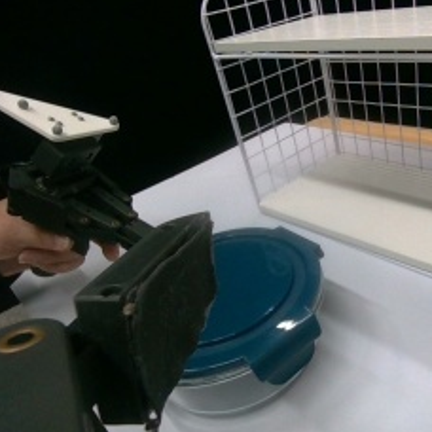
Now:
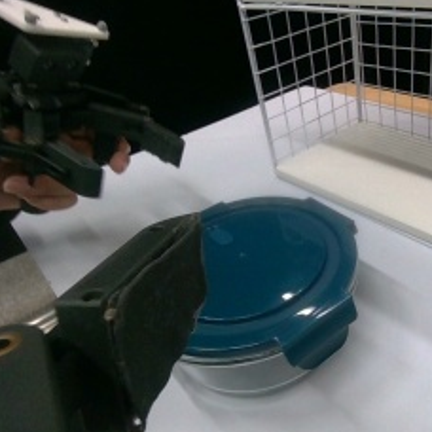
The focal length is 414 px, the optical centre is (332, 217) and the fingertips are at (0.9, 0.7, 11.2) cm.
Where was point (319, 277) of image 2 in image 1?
[286, 298]
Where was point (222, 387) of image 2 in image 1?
[202, 409]
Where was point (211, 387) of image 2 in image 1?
[190, 410]
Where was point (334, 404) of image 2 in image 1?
[307, 417]
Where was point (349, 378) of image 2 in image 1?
[321, 391]
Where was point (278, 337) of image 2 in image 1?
[245, 355]
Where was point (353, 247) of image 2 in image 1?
[318, 268]
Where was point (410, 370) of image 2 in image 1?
[379, 380]
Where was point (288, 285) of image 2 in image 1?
[258, 306]
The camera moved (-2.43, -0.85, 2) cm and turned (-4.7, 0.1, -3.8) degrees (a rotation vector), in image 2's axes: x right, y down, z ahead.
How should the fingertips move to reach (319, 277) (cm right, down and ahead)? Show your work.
Match in image 1: (286, 298)
Lens distortion: small
Corrected for the turn = (286, 298) rotated by (4.7, -0.1, 3.8) degrees = (282, 260)
Shift in x = 282 − 319 = -37 px
Pixels from centre = 282 − 332 = -50 px
Depth = (focal length × move right − pixels from centre × move ahead) ÷ shift = (414 × (-2.43) − (-50) × 2) ÷ (-37) = (-1006.02 − (-100)) ÷ (-37) = -906.02 ÷ (-37) = 24.5 cm
Right of the camera = (x − centre x) × depth ÷ focal length = (319 − 332) × 24.5 ÷ 414 = -0.8 cm
Down from the camera = (y − centre y) × depth ÷ focal length = (277 − 217) × 24.5 ÷ 414 = 3.6 cm
From the fingertips = (right, down, depth) − fingertips = (-0.8, 3.6, 24.5) − (0.9, 0.7, 11.2) = (-1.7, 2.9, 13.3) cm
Between the fingers? no
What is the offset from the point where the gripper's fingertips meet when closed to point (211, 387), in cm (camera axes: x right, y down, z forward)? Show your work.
Match in image 1: (190, 410)
Lens distortion: small
Corrected for the turn = (190, 410) rotated by (4.7, -0.1, 3.8) degrees = (183, 361)
Shift in x = 183 − 211 = -28 px
Pixels from centre = 183 − 332 = -149 px
Depth = (focal length × move right − pixels from centre × move ahead) ÷ shift = (414 × (-2.43) − (-149) × 2) ÷ (-28) = (-1006.02 − (-298)) ÷ (-28) = -708.02 ÷ (-28) = 25.3 cm
Right of the camera = (x − centre x) × depth ÷ focal length = (211 − 332) × 25.3 ÷ 414 = -7.4 cm
Down from the camera = (y − centre y) × depth ÷ focal length = (387 − 217) × 25.3 ÷ 414 = 10.4 cm
From the fingertips = (right, down, depth) − fingertips = (-7.4, 10.4, 25.3) − (0.9, 0.7, 11.2) = (-8.3, 9.7, 14.1) cm
Between the fingers? no
